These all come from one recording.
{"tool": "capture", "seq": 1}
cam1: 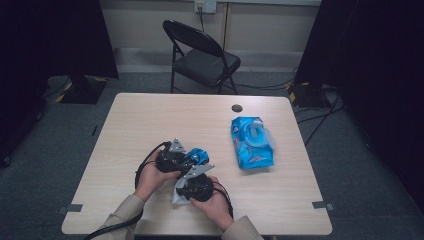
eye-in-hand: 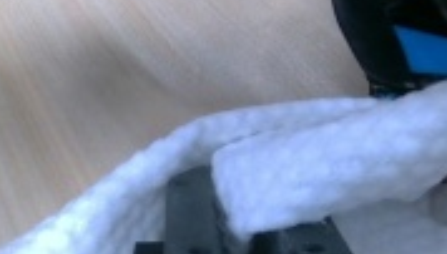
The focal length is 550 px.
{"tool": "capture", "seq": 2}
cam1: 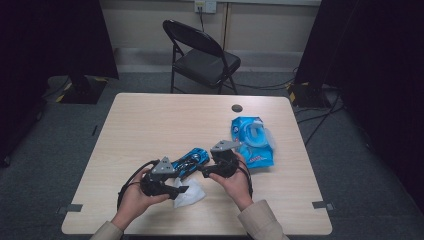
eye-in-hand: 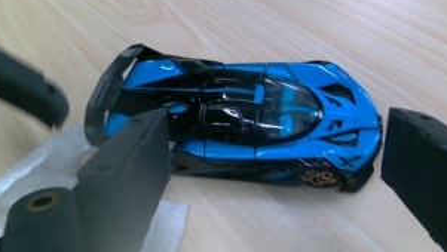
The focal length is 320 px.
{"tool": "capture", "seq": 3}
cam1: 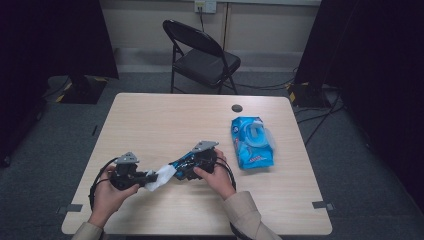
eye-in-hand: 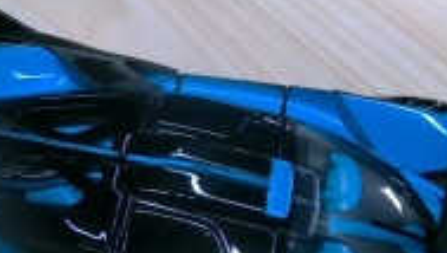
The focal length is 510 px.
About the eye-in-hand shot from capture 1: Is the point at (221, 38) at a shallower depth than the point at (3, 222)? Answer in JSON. {"result": false}
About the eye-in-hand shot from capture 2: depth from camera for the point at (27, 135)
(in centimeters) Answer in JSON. {"result_cm": 20.9}
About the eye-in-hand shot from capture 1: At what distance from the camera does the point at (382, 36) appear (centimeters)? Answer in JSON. {"result_cm": 10.7}
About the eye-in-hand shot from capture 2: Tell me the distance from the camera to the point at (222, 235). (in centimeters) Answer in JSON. {"result_cm": 15.6}
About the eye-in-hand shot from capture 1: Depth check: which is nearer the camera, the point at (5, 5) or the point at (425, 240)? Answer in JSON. {"result": "point at (425, 240)"}
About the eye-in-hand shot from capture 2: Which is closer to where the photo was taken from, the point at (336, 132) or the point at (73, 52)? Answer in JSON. {"result": "point at (336, 132)"}
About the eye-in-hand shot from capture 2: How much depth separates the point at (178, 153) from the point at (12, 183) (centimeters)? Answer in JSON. {"result_cm": 3.3}
